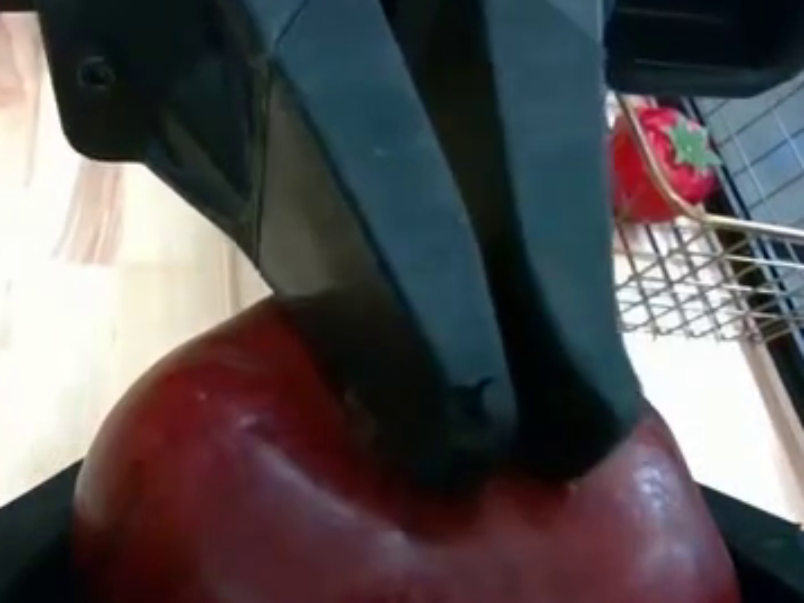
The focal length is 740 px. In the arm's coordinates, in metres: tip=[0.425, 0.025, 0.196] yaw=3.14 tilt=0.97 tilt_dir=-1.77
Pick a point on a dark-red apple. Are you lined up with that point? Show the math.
Dark-red apple: at (402, 563)
Going straight down, the gripper lands at: (377, 479)
Gap right in the image ≈ -0.014 m (measured parallel to the ground, though from here the point appears right of the landing spot)
Gap up in the image ≈ -0.025 m
Image right, in the arm's axes = (cos(yaw), sin(yaw)) = (cos(3.14), sin(3.14)) = (-1.000, 0.002)
Image up, in the arm's axes = (-sin(yaw), cos(yaw)) = (-0.002, -1.000)
Move = gap right × image right + gap up × image up = -0.014 × (-1.000, 0.002) + (-0.025) × (-0.002, -1.000) = (0.014, 0.025) m
Target = tip + move = (0.425, 0.025) + (0.014, 0.025) = (0.439, 0.050) m
Distance to move = √(0.014² + 0.025²) = 0.029 m
Lined up (within 0.02 m)? 0.029 ≥ 0.02, so no
